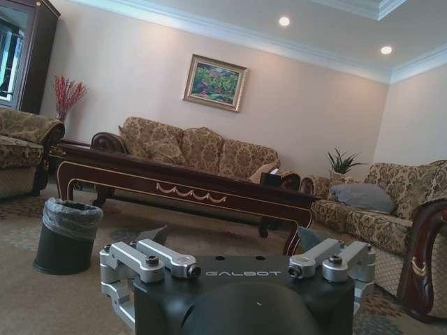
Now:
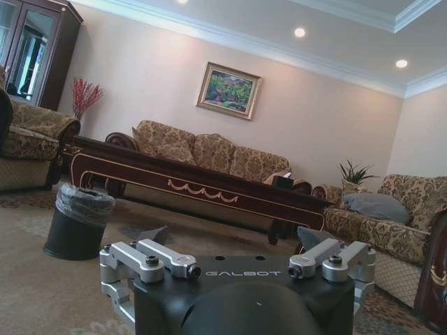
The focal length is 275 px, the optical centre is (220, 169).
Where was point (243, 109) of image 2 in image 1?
[230, 101]
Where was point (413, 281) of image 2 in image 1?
[396, 271]
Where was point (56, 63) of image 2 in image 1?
[35, 61]
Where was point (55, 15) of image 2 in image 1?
[30, 10]
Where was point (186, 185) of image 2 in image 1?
[175, 188]
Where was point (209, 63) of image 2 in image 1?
[194, 56]
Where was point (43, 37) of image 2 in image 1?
[20, 30]
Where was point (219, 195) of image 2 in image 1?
[208, 196]
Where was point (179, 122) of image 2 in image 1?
[166, 117]
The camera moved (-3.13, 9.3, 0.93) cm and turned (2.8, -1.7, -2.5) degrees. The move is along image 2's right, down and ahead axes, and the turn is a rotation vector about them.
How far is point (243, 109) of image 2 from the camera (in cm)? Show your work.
Match in image 1: (230, 101)
Lens distortion: small
With the camera's turn undone = (230, 101) rotated by (-2.8, 1.7, 2.5) degrees = (241, 116)
Disparity in y = 116 − 109 = 7 px, too small to triangulate
Depth ≈ 388.4 cm
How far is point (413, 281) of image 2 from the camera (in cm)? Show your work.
Match in image 1: (396, 271)
Lens distortion: small
With the camera's turn undone = (396, 271) rotated by (-2.8, 1.7, 2.5) degrees = (406, 297)
Disparity in y = 297 − 281 = 16 px
Pixels from centre = 297 − 169 = 128 px
Depth = (focal length × move down − pixels from centre × move ahead) / disparity = (275 × 9.3 − 128 × 0.93) / 16 = (2557.5 − 119.04) / 16 = 2438.46 / 16 = 152.4 cm
